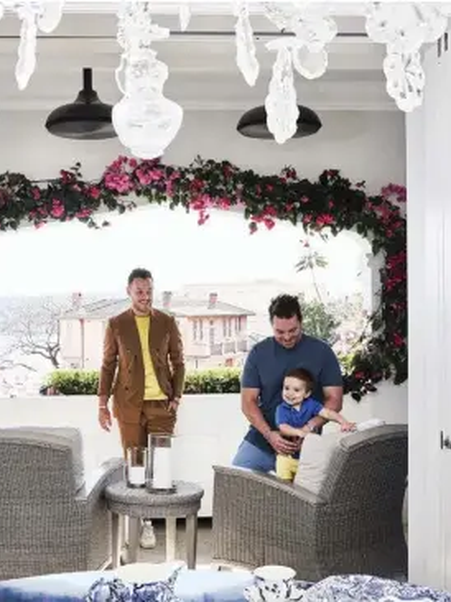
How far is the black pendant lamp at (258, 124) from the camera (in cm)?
412.5
